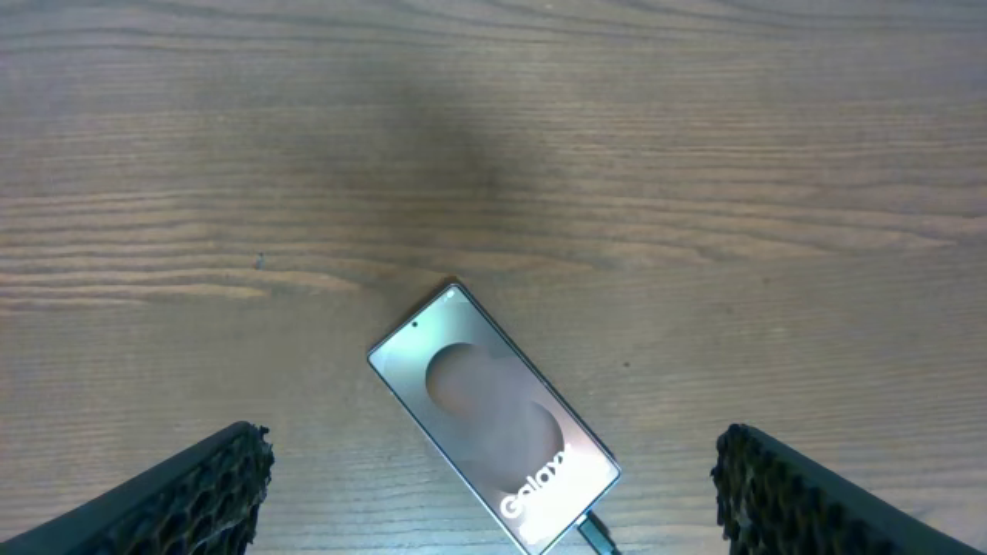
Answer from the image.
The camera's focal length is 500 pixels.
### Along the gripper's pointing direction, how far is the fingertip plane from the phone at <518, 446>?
16.4 cm

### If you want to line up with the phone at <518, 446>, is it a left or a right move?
Right

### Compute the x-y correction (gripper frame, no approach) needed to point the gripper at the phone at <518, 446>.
Right: 1.4 cm and down: 16.0 cm

